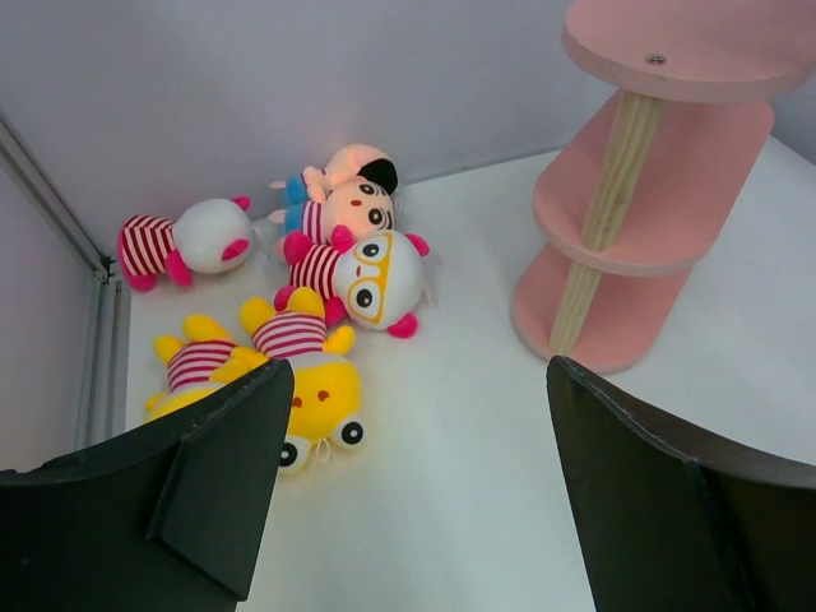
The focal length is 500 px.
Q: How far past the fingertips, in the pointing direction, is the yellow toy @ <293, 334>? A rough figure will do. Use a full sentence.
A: Moving straight along its axis, the tool tip reaches the level of the yellow toy @ <293, 334> after 250 millimetres.
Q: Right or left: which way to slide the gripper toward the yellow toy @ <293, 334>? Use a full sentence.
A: With the gripper as reference, the yellow toy @ <293, 334> sits to the left.
